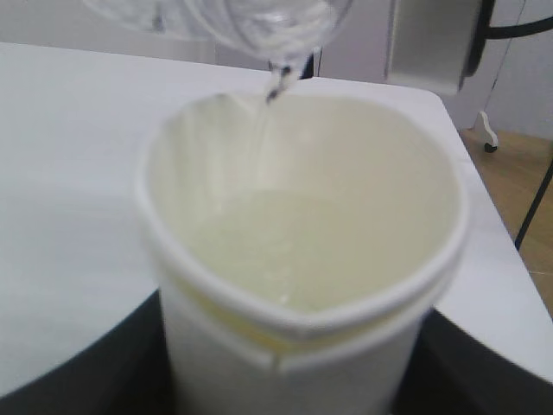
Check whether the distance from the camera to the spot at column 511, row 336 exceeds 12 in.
No.
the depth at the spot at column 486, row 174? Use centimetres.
173.6 cm.
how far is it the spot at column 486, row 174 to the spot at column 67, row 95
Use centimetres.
168.2 cm.
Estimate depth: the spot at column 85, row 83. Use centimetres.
45.5 cm.
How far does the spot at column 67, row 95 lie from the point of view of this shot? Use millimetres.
429 mm.
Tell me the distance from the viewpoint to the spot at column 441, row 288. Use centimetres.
24.4 cm.
